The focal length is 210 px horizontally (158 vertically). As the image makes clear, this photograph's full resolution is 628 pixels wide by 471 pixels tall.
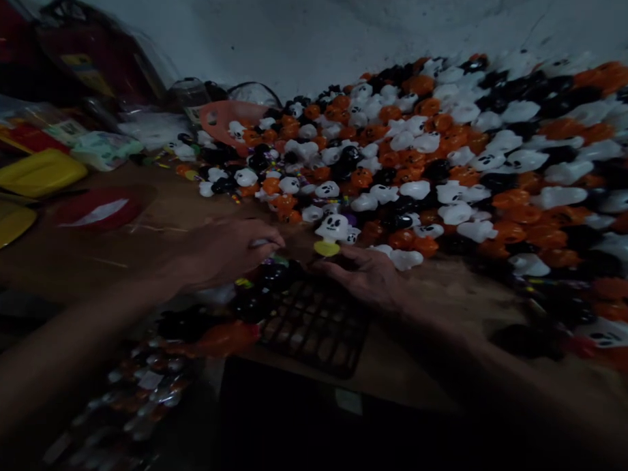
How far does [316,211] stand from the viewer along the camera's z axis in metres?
0.38

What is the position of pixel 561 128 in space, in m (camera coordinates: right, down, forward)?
(0.347, -0.200, 0.296)

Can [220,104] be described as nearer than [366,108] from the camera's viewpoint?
No

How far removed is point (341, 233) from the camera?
0.25 metres

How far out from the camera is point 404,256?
0.29m

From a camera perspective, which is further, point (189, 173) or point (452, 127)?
point (189, 173)

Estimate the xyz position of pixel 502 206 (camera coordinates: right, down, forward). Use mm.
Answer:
(263, -53, 297)

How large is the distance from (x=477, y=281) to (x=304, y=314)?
24.5 cm

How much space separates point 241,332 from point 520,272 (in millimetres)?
348

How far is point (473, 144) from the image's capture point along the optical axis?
335 millimetres

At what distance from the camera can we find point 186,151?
0.51 meters

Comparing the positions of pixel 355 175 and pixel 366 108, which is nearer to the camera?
pixel 355 175

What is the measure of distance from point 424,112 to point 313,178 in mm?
233

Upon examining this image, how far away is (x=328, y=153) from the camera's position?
384 mm

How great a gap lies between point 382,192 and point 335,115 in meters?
0.29

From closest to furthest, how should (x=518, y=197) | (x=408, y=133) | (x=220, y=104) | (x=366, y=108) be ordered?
(x=518, y=197)
(x=408, y=133)
(x=366, y=108)
(x=220, y=104)

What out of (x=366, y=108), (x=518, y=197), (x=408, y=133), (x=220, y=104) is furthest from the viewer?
(x=220, y=104)

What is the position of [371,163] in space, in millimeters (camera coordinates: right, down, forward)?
(98, -164, 362)

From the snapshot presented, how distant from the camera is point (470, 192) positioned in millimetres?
321

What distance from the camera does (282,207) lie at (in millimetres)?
369

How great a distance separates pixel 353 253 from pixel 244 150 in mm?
387

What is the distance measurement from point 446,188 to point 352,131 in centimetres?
23.9

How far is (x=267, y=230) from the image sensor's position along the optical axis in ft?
0.74
